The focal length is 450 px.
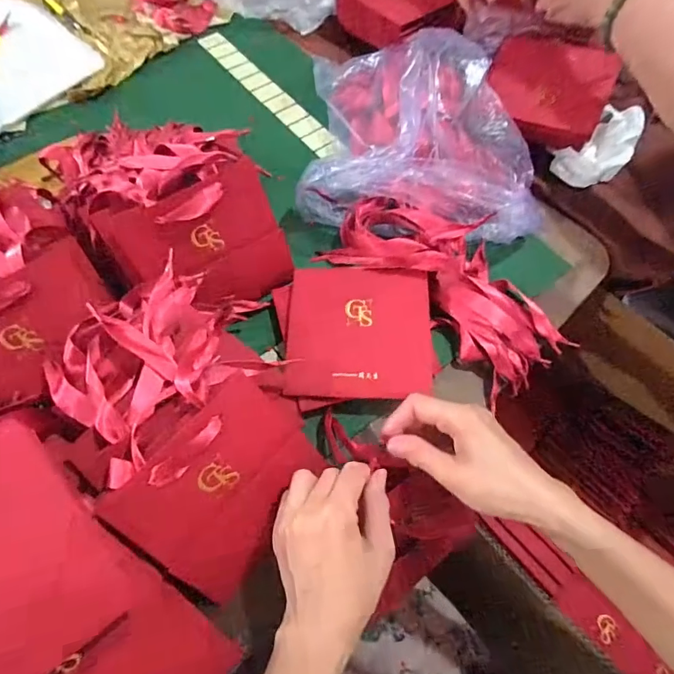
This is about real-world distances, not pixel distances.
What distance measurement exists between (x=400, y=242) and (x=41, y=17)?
67.4 centimetres

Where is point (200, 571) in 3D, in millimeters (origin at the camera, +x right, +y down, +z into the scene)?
(-107, 184, 350)

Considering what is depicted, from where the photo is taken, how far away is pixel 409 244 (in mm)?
477

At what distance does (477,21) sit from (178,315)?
1.850 ft

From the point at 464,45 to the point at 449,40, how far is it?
0.022 meters

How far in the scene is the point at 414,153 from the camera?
47.1 centimetres

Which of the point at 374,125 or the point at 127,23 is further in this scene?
the point at 127,23

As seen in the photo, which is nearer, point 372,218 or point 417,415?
point 417,415

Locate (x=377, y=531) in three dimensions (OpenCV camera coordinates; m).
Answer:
(0.029, 0.141, 0.324)

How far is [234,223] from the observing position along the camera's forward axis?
43.6cm

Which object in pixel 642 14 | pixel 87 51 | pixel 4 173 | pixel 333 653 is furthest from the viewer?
pixel 87 51

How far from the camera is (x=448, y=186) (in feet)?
1.499

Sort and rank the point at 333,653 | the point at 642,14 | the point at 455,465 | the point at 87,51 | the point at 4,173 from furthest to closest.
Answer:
the point at 87,51
the point at 4,173
the point at 642,14
the point at 455,465
the point at 333,653

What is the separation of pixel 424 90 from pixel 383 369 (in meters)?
0.325

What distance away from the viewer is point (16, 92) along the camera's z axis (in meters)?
0.600

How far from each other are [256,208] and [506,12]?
0.439 m

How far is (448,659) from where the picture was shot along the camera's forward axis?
1.463 feet

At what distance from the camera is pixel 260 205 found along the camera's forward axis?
44.5cm

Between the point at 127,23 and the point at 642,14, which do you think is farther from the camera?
the point at 127,23

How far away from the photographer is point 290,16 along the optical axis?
2.336 ft

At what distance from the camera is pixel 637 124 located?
1.797ft

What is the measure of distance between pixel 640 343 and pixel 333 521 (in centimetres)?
54.0

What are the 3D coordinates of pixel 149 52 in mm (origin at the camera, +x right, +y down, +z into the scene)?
(-277, -419, 656)
